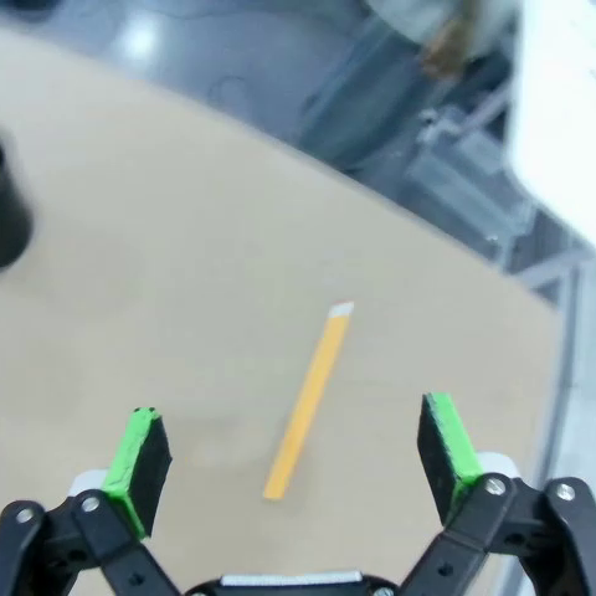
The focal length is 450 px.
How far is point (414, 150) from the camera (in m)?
1.69
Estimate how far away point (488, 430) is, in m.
0.42
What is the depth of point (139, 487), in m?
0.10
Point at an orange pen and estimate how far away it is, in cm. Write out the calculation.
Location: (309, 400)
Endpoints: (272, 499), (345, 303)
Size in the image = sqrt((345 - 272)^2 + (499 - 303)^2) = 209 px
Physical size: about 18.7 cm
Distance from the camera = focal length * physical size / size in the image = 450 * 18.7 / 209 = 40.3 cm
